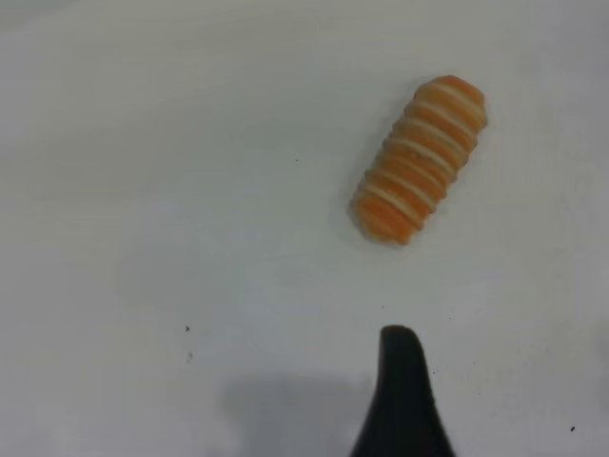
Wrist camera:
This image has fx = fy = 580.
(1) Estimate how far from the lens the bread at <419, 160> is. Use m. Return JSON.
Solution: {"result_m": 0.443}
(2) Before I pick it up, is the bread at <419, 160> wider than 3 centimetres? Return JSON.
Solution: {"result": true}
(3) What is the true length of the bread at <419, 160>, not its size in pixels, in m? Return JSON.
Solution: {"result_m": 0.148}
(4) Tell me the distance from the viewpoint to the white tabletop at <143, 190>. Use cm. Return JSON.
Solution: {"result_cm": 48.6}
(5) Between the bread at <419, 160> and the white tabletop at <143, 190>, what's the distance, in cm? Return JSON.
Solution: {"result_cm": 22.7}
